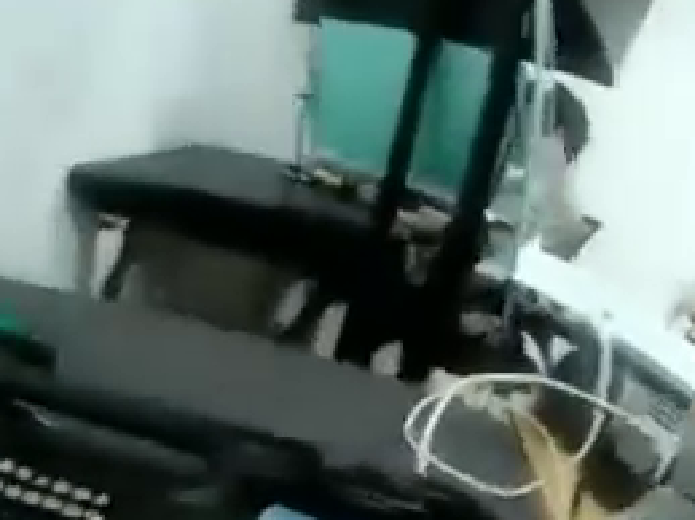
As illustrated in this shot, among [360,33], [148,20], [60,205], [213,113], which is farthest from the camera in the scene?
[213,113]

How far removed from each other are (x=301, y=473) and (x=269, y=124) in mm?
2201

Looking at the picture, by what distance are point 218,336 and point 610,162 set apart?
1.849m

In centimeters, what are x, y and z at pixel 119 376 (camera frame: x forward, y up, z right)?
(30.9, -6.7, -13.3)

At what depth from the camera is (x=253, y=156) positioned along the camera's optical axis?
5.955 ft

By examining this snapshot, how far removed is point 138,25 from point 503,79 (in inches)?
34.53

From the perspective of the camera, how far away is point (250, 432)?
237 millimetres

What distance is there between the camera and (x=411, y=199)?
2.886 ft

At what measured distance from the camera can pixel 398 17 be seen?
860 millimetres

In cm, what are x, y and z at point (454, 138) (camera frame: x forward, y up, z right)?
(84.2, 18.5, 16.9)

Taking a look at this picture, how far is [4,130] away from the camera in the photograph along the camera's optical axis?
759 mm

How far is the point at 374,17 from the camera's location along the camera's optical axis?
2.911 ft

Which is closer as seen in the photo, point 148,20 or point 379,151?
point 379,151

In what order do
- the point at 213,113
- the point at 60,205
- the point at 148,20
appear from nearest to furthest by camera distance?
the point at 60,205
the point at 148,20
the point at 213,113

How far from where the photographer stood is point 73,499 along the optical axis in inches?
6.53

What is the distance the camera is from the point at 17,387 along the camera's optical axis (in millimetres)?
207

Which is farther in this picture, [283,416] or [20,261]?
[20,261]

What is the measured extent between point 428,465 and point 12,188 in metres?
0.817

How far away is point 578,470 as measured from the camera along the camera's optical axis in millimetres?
350

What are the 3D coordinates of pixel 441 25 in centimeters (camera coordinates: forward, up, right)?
(81.5, 35.7, 16.4)

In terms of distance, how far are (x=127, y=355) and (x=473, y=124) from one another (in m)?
0.648

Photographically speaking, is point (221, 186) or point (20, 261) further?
point (221, 186)

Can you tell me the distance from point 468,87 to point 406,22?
0.141m
